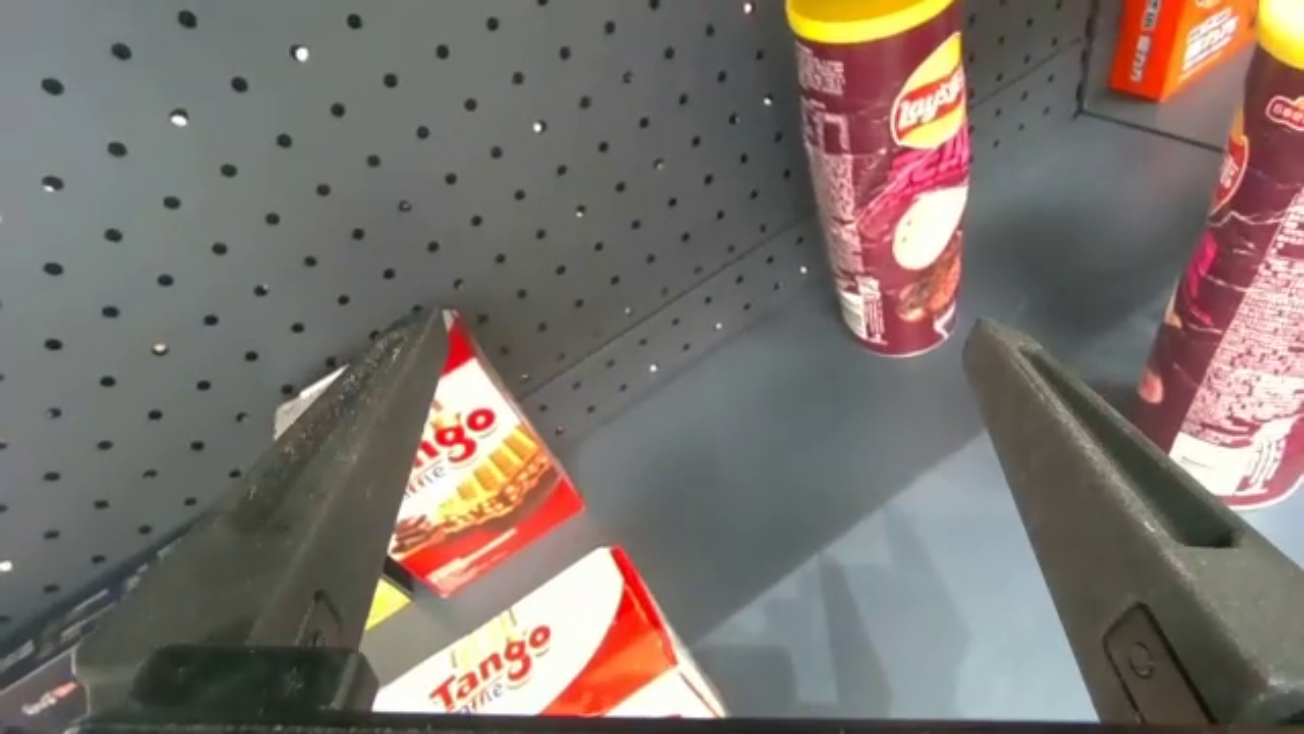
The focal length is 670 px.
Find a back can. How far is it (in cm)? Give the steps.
Pixel: (887, 174)
Endpoints: (813, 180), (968, 173)
Apparent span = sqrt((968 - 813)**2 + (180 - 173)**2) = 155 px
Real span ~ 7.5 cm
Distance = focal length * real span / apparent span = 670 * 7.5 / 155 = 32.4 cm
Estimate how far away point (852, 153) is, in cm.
30.6
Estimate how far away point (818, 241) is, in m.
0.445
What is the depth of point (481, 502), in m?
0.353
